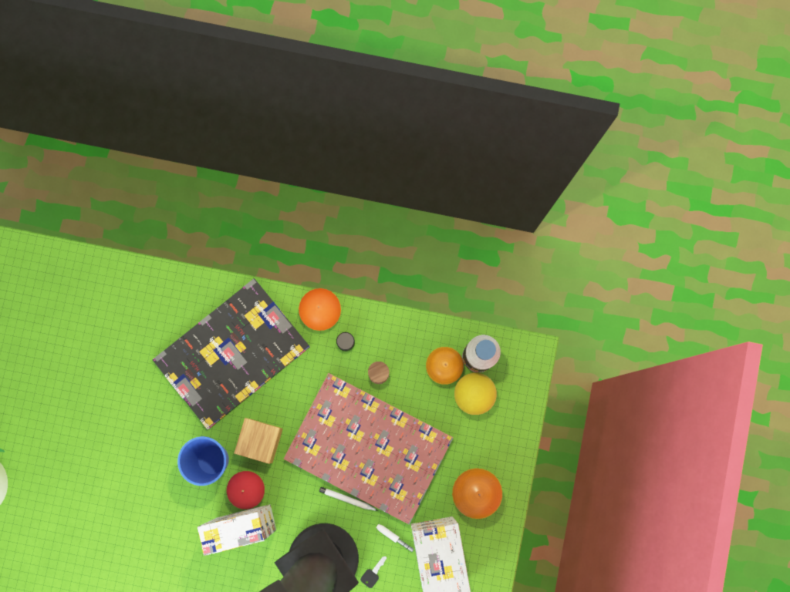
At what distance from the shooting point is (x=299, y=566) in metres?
1.497

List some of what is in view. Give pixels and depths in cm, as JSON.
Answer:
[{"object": "plug", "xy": [393, 536], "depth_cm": 186.4}, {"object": "book", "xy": [231, 354], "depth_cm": 189.4}]

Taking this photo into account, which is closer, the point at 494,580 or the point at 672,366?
the point at 494,580

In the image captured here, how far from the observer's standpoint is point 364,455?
6.132 ft

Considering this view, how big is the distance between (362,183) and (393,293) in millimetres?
302

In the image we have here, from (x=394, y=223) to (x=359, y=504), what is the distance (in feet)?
3.698

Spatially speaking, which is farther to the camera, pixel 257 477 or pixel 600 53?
pixel 600 53

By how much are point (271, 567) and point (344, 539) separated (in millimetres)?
130

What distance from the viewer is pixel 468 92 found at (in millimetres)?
1855

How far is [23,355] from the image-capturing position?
1905 mm

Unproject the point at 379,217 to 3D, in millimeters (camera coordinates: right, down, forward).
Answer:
(-37, -191, 2877)

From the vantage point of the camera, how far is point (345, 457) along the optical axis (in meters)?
1.868

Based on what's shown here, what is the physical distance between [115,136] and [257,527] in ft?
4.358

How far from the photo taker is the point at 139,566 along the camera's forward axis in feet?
6.122

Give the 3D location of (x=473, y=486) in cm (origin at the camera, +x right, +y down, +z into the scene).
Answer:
(12.0, 29.4, 181.5)

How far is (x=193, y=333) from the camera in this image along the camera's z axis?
1897mm

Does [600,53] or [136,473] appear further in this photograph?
[600,53]

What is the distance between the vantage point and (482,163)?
90.26 inches
